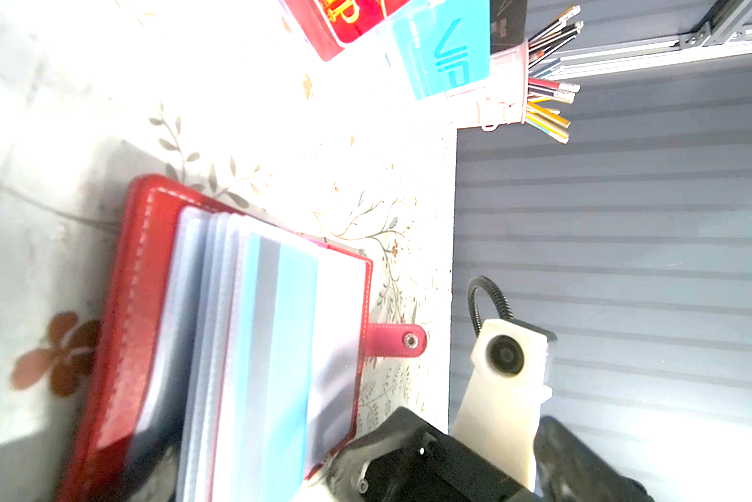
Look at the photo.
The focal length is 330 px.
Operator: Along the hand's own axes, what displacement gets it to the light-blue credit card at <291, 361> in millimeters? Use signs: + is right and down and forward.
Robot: [-27, -1, 27]
